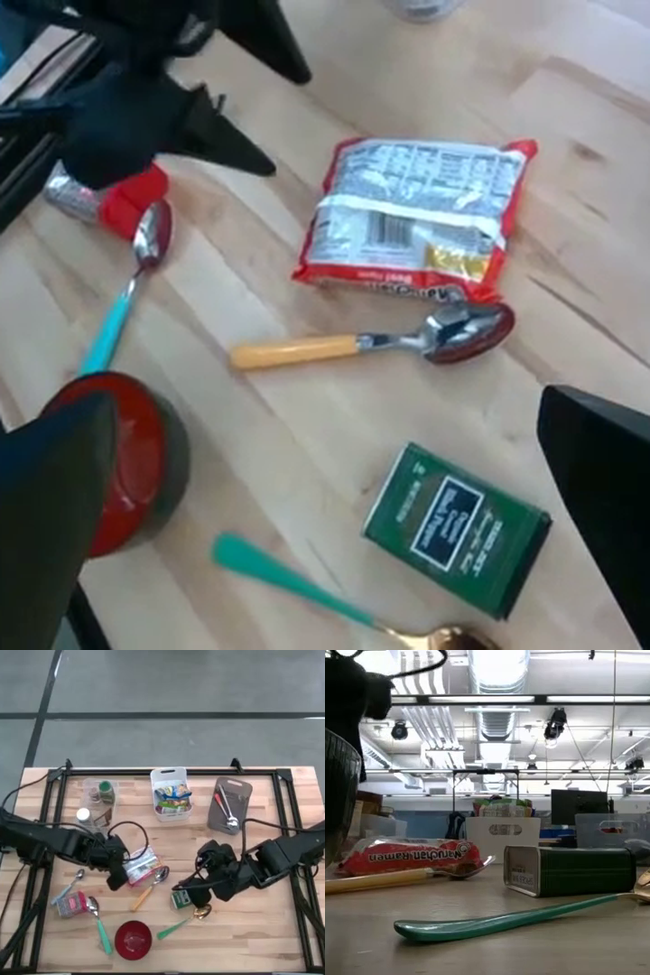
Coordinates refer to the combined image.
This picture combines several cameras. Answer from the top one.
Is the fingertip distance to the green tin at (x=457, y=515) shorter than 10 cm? no
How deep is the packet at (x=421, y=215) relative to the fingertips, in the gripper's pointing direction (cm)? roughly 26.0 cm
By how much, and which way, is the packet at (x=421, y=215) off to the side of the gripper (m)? right: 0.070 m
